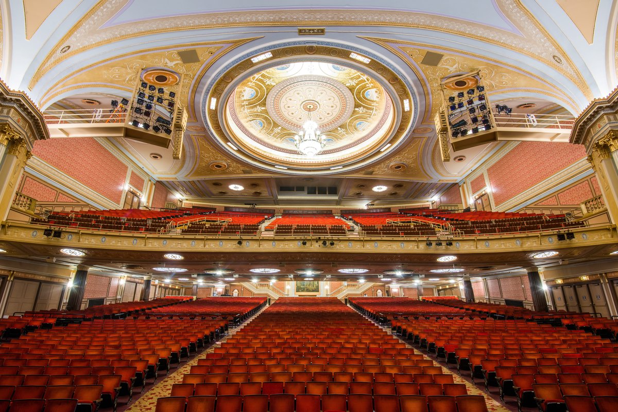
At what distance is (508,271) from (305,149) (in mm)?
12607

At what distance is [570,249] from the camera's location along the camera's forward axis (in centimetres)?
890

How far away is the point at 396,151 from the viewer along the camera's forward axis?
16.4 meters

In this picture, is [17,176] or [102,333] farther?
[17,176]

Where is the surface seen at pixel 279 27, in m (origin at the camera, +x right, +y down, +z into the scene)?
(-1.02, -6.18, 9.45)

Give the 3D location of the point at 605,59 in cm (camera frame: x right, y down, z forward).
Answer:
(876, -434, 811)

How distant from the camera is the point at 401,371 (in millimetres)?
4168

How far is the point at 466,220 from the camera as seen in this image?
1325 centimetres

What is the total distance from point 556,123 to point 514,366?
12.8 metres

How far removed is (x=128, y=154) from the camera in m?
15.9

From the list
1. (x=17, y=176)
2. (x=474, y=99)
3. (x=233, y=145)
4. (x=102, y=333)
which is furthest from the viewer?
(x=233, y=145)

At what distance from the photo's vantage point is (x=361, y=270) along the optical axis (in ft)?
45.6

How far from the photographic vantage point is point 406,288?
966 inches

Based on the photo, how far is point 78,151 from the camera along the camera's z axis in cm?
1282

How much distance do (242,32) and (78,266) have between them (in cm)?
1242

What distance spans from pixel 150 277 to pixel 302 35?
17.0 metres

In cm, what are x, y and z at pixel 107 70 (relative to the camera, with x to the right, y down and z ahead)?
(-733, -493, 998)

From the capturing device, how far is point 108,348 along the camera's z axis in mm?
5145

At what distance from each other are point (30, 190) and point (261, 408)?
1295 centimetres

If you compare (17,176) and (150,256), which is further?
(150,256)

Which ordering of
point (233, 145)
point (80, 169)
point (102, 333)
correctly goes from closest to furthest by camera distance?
point (102, 333) → point (80, 169) → point (233, 145)

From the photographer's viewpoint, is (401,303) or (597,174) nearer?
(597,174)

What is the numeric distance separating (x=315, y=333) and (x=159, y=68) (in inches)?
419
